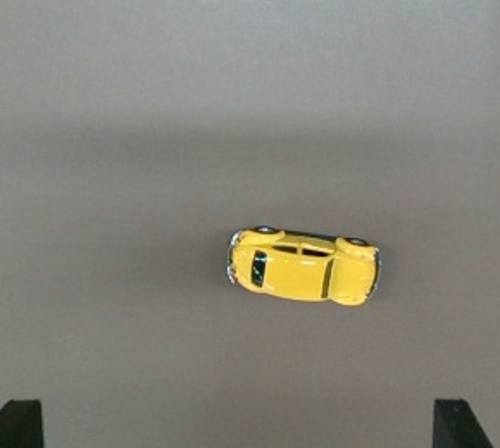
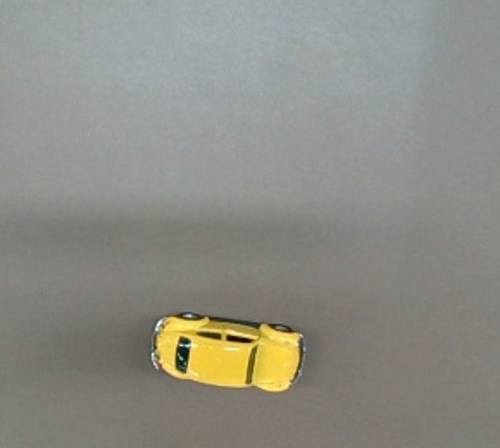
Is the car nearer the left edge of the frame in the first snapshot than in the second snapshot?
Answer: no
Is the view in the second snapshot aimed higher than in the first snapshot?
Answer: yes
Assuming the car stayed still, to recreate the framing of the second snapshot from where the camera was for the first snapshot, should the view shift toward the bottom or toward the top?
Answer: toward the top
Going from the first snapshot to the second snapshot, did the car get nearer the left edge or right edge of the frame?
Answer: left edge
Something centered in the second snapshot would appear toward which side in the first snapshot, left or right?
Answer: right
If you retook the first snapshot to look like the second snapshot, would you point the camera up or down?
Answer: up
